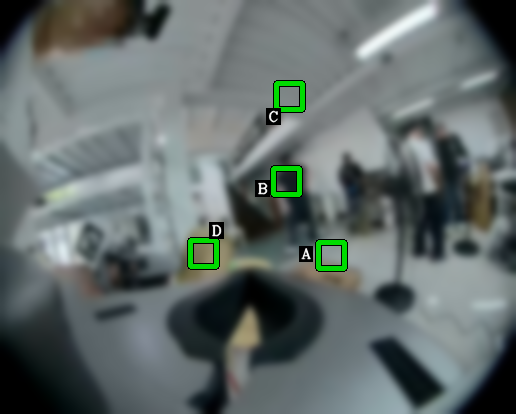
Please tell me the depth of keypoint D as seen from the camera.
0.6 feet
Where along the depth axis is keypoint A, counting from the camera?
6.5 feet
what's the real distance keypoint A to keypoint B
4.9 feet
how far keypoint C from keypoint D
9.0 feet
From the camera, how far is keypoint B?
6.2 feet
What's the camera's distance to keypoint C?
6.1 feet
